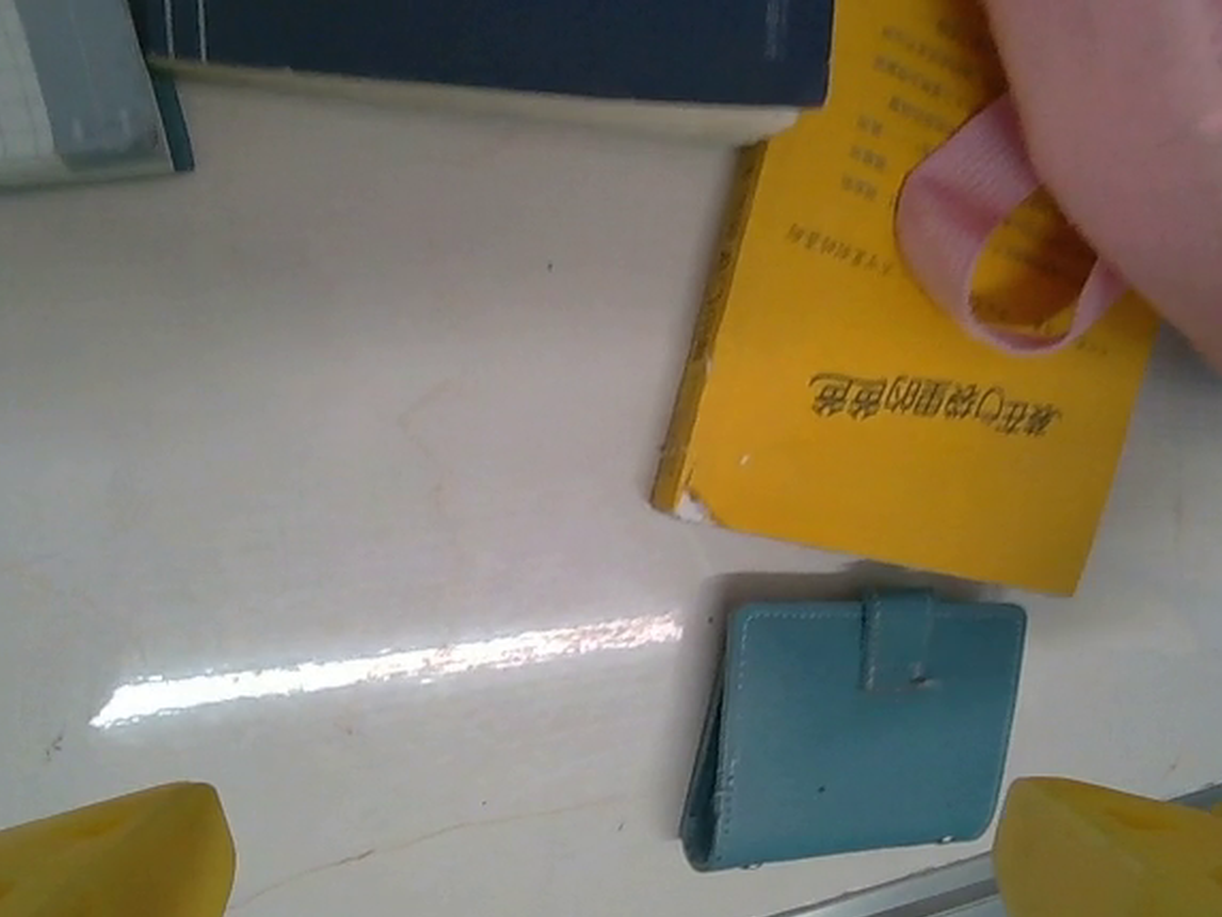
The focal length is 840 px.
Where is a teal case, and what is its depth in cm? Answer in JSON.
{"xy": [856, 734], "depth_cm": 23.7}
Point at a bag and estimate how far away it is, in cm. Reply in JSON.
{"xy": [1139, 107], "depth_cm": 18.0}
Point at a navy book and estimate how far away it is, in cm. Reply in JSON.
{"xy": [732, 58], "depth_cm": 17.2}
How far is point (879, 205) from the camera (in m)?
0.21
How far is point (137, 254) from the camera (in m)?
0.16
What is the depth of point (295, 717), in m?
0.20
